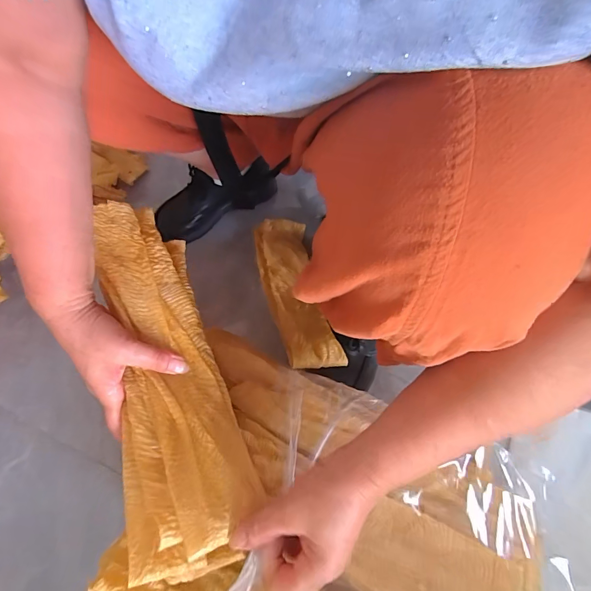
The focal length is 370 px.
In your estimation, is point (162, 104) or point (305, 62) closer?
point (305, 62)

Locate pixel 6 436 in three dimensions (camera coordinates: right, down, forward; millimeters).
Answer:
(-421, 206, 540)

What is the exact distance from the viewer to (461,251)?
0.501 ft

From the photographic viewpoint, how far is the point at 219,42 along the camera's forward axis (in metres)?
0.222

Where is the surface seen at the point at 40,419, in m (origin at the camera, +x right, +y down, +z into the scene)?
(-0.381, 0.184, 0.553)

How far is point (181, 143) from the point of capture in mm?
520

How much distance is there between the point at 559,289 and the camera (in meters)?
0.177

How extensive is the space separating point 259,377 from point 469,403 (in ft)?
0.789

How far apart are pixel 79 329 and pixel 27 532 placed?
0.366 meters

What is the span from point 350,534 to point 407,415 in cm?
9.3

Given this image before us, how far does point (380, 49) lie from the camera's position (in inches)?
6.34

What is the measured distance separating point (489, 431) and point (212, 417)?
229mm

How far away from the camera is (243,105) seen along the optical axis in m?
0.231

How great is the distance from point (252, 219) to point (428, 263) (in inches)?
22.76

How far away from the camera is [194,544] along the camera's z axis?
11.25 inches

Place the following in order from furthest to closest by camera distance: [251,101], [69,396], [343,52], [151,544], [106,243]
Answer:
[69,396] → [106,243] → [151,544] → [251,101] → [343,52]

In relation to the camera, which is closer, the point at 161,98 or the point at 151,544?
the point at 151,544

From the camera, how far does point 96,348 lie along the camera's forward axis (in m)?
0.321

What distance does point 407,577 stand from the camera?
0.320 meters

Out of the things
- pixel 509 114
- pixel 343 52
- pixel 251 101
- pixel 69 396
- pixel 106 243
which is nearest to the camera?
pixel 509 114

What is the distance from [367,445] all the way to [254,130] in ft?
1.056

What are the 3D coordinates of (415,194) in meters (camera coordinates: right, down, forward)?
(0.050, -0.042, 0.154)

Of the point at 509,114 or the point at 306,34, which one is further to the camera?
the point at 306,34
